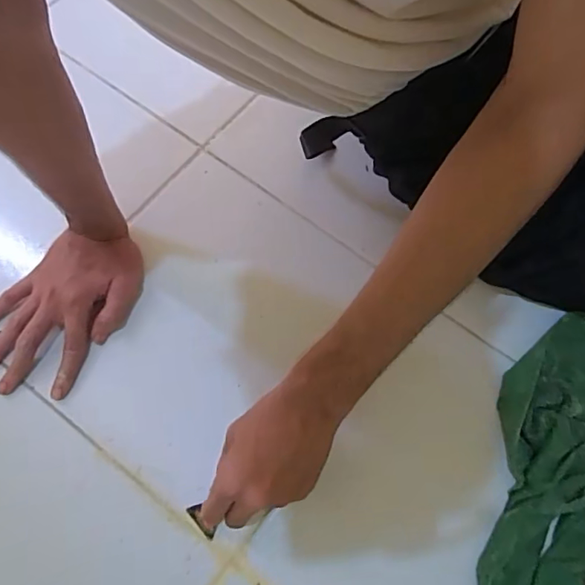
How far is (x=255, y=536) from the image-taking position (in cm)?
45.8

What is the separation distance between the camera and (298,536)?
45.2 centimetres

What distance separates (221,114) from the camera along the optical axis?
63.1 cm

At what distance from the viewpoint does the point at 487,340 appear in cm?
49.7

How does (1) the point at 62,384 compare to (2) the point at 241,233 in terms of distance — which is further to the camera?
(2) the point at 241,233

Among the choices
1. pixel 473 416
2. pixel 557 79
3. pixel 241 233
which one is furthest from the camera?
pixel 241 233

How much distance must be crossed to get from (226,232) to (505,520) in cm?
38.7

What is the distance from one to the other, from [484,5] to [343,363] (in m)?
0.251

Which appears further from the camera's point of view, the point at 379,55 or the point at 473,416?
the point at 473,416

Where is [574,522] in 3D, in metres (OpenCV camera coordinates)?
(0.238, 0.195, 0.422)

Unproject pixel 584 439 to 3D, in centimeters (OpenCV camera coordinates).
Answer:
(26.8, 13.5, 45.5)

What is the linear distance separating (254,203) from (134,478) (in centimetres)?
29.4

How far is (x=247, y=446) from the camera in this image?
39.6cm

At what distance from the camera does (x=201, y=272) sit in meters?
0.555

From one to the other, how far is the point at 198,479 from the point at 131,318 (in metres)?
0.168

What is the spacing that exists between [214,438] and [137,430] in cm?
7.0

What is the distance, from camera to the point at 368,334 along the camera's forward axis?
0.355 m

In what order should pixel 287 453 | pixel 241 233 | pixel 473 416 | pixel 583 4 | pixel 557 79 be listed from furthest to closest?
pixel 241 233 → pixel 473 416 → pixel 287 453 → pixel 557 79 → pixel 583 4

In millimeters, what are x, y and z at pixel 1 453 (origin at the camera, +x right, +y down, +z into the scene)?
(-304, 169, 588)

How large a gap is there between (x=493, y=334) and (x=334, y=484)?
20.8 cm

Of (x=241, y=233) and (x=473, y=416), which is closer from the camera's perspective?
(x=473, y=416)

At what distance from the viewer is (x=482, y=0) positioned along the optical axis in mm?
309

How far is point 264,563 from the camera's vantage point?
0.445 m
